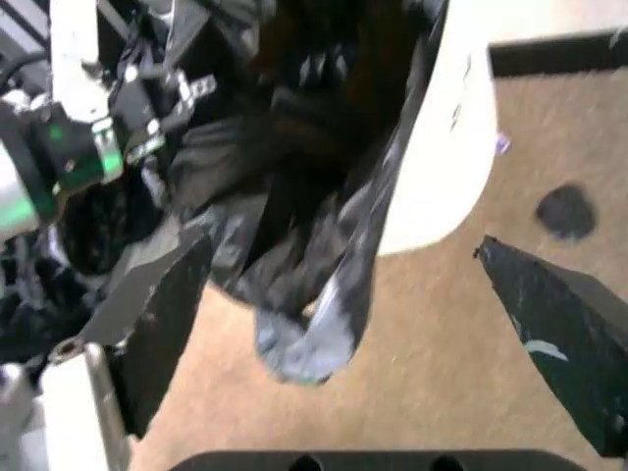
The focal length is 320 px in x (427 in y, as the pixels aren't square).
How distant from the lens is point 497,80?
1.767 ft

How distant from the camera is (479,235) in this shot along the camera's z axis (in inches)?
18.48

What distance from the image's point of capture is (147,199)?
0.786 metres
